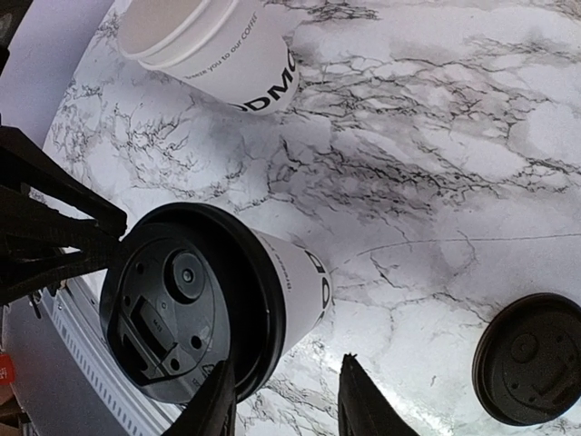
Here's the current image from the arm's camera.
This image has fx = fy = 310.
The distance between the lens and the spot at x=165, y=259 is 10.7 centimeters.
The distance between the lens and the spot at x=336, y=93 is 22.8 centimeters.
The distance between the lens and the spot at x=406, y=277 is 18.9 centimeters.
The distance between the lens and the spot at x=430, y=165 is 19.1 centimeters.
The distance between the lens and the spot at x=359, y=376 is 7.9 centimeters.
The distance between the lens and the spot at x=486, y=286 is 16.5 centimeters.
